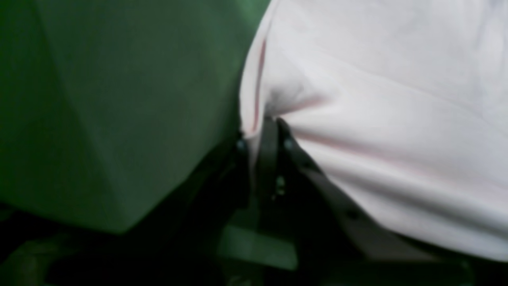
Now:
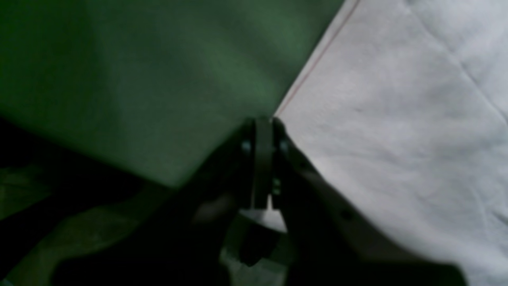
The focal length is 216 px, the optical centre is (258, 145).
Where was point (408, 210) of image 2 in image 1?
hidden
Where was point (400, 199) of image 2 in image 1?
hidden
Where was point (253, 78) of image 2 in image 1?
hidden
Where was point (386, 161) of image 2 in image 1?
hidden
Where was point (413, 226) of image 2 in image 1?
hidden
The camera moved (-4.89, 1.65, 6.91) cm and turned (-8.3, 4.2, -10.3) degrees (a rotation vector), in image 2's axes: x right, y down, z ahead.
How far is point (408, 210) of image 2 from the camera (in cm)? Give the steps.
In image 1: hidden, so can't triangulate
Estimated depth ≈ 13.3 cm
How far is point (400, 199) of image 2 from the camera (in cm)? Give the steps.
In image 1: hidden, so can't triangulate
Estimated depth ≈ 13.0 cm
